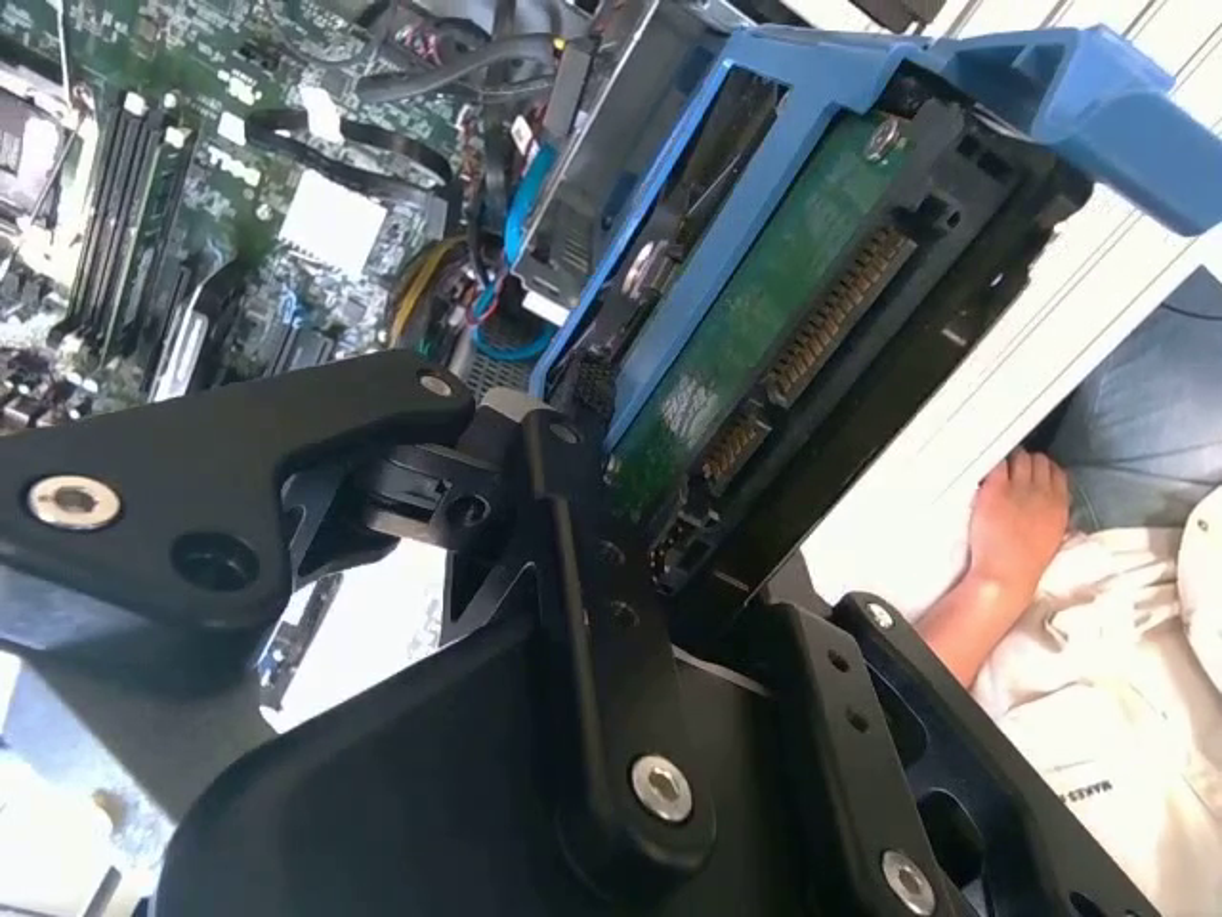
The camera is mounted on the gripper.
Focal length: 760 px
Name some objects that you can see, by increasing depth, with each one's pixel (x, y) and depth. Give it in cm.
blue cable: [533, 178], 31.5 cm
blue cable: [485, 297], 33.9 cm
green computer motherboard: [216, 62], 36.0 cm

